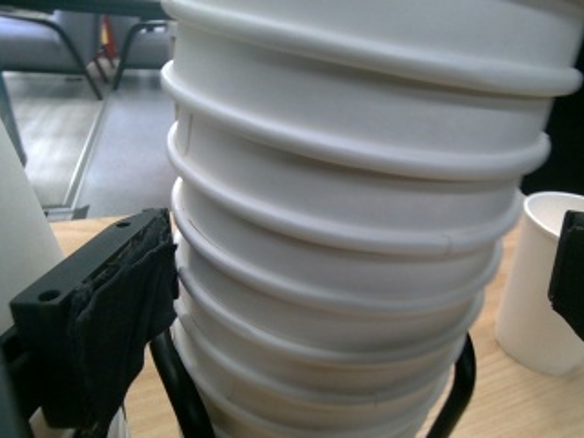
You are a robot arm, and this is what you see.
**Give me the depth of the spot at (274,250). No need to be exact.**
That's 6 cm.

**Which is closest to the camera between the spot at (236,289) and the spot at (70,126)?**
The nearer one is the spot at (236,289).

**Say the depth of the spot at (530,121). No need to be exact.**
Its depth is about 6 cm.

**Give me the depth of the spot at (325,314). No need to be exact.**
It's roughly 7 cm from the lens.

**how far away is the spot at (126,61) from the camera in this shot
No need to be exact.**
About 318 cm from the camera.

